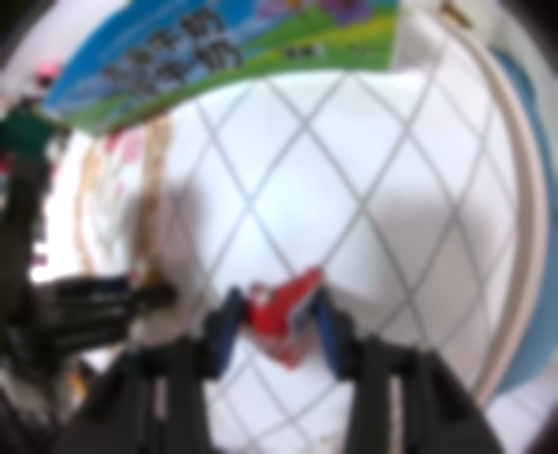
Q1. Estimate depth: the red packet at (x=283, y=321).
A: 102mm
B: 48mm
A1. A

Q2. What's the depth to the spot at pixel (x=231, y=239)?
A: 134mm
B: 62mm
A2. A

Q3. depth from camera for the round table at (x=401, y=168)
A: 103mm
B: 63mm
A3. A

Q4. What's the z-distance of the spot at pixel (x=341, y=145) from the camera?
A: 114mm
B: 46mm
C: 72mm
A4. A

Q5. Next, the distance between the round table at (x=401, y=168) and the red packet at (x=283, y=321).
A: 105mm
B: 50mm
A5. A

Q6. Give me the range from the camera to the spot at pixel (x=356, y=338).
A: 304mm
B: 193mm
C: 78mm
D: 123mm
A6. C

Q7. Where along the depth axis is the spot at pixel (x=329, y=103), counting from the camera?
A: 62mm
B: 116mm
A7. B

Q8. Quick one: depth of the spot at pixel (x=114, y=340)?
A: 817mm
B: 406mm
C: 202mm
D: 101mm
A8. D

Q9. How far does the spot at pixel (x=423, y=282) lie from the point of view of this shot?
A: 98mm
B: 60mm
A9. A

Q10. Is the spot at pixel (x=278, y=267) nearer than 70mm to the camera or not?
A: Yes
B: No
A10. B

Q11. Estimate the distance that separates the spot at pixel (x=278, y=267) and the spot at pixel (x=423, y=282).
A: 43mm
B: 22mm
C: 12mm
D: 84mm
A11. D

